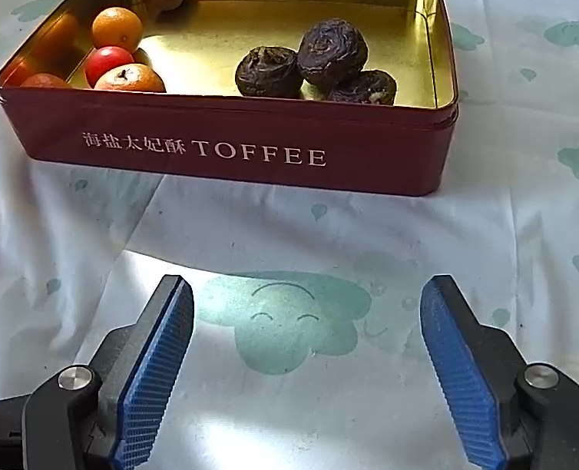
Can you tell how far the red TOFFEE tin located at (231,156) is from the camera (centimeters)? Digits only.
21.4
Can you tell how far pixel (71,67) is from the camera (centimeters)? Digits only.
28.4
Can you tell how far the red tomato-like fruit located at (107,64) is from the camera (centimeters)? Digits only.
25.1
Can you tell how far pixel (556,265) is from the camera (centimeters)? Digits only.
18.9
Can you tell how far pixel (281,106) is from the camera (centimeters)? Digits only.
18.5
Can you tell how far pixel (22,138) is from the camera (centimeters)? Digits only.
23.2
